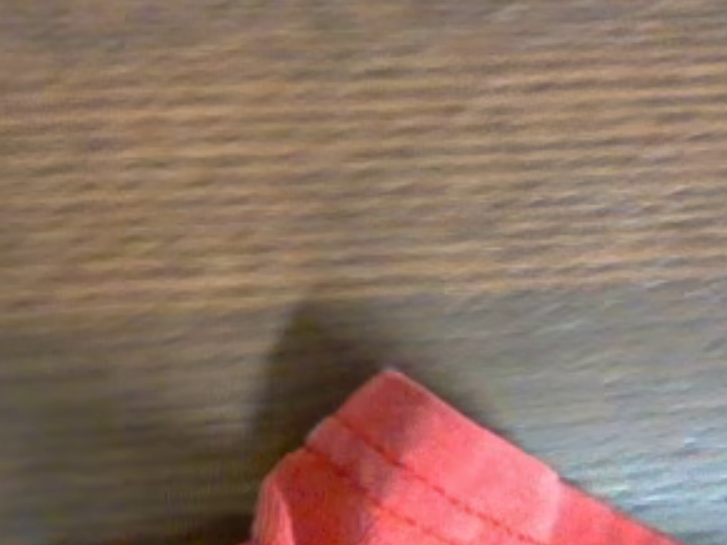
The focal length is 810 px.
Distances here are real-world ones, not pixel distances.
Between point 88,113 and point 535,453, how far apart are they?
78mm

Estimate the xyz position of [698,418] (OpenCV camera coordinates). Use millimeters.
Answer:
(50, 22, 124)

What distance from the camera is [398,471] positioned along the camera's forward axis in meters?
0.107

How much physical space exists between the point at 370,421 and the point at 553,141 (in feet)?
0.154

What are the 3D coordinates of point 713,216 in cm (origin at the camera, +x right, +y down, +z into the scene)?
(5.0, -0.8, 12.4)

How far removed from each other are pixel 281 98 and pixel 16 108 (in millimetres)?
35

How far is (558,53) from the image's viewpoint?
11.9 centimetres

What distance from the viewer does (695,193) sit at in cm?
12.3

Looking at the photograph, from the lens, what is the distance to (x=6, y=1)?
0.104 meters

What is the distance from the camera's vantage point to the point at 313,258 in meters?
0.113

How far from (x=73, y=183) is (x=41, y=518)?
0.046 metres

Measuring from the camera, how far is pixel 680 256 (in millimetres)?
123

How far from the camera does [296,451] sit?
4.36 inches

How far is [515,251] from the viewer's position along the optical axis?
0.118 meters

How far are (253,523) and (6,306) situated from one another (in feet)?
0.147

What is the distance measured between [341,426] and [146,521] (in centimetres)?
3.0

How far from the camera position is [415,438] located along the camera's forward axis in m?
0.108

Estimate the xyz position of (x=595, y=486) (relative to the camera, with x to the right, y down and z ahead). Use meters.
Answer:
(0.034, 0.032, 0.121)
